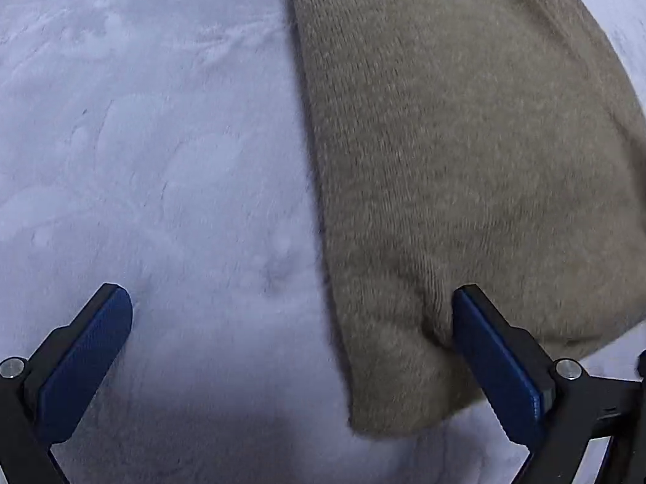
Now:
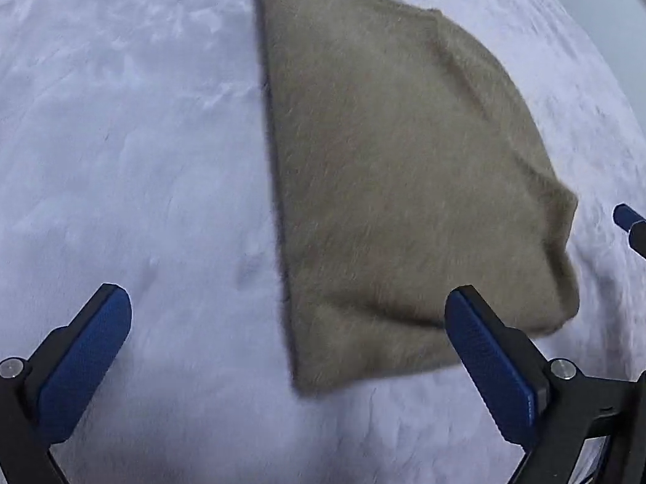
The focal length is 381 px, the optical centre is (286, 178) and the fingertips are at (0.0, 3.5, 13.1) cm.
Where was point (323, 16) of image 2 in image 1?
out of view
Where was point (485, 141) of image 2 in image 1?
[577, 88]
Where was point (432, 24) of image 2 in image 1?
out of view
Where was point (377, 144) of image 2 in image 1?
[446, 95]
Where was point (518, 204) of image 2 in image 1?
[618, 175]
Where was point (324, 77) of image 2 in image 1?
[369, 7]
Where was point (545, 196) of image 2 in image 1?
[642, 164]
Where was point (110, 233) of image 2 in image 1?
[89, 232]
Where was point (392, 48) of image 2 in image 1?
out of view
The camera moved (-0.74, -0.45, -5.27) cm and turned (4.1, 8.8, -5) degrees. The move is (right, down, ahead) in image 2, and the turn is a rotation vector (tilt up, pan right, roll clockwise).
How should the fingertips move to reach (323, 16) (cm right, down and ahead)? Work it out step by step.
Match in image 1: out of view, so can't triangulate
Estimated depth: about 23.1 cm
Right of the camera: about 2.3 cm
Down from the camera: about -10.5 cm
From the fingertips = (right, down, depth) - fingertips = (2.3, -10.5, 23.1) - (0.0, 3.5, 13.1) = (2.3, -14.0, 10.0) cm
Between the fingers? no
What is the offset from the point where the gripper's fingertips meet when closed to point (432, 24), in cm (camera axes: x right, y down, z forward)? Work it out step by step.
Match in image 1: out of view, so can't triangulate
Estimated depth: about 28.4 cm
Right of the camera: about 12.2 cm
Down from the camera: about -12.8 cm
From the fingertips = (right, down, depth) - fingertips = (12.2, -12.8, 28.4) - (0.0, 3.5, 13.1) = (12.2, -16.3, 15.3) cm
Between the fingers? no
